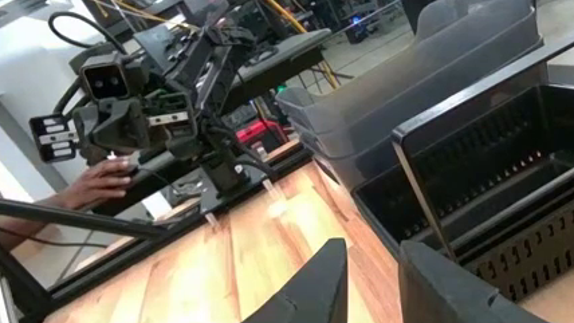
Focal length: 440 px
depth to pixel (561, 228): 23.0 cm
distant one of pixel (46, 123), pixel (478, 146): pixel (46, 123)
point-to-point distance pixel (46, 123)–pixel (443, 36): 45.1 cm
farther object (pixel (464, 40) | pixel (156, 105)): pixel (156, 105)
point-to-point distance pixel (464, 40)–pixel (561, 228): 17.0 cm
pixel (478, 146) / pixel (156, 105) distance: 39.7 cm
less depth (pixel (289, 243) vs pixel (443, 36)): pixel (443, 36)
